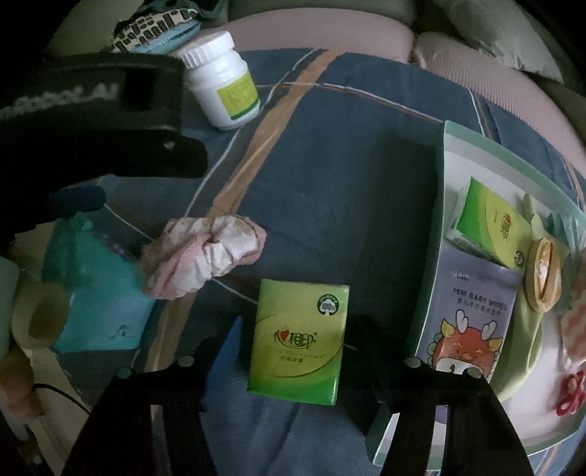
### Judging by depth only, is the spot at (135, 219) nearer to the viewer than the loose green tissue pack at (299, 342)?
no

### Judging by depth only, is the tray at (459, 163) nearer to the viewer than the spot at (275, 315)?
no

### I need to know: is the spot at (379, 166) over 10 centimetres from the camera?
yes

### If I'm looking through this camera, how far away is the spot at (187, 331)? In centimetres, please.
13.2

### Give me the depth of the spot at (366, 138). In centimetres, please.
15.6

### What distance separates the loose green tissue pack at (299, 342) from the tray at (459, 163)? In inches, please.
7.1

